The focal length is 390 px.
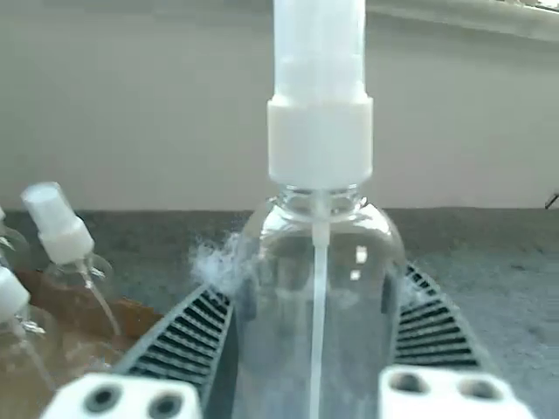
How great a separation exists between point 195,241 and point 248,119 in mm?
141

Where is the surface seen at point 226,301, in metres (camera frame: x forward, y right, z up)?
(0.107, -0.014, -0.025)

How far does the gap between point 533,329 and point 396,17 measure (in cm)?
33.0

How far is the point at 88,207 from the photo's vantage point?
1.380ft

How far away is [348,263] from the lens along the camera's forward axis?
9.0 cm

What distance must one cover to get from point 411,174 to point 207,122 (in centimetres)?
26.8

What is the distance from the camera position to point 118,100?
372mm

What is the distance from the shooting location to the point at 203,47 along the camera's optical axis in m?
0.366

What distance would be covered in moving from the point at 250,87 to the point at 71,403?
1.181 feet

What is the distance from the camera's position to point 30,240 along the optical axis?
38.0 cm

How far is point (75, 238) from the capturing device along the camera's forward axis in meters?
0.208

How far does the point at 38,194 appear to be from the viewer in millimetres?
200

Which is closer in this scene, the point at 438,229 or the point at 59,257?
the point at 59,257

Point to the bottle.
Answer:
[319, 271]

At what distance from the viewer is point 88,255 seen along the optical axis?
21.9 cm

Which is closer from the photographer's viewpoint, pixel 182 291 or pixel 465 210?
pixel 182 291

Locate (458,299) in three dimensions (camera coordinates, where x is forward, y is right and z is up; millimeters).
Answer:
(404, 183, -92)

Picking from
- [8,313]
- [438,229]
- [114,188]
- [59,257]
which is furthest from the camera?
[438,229]
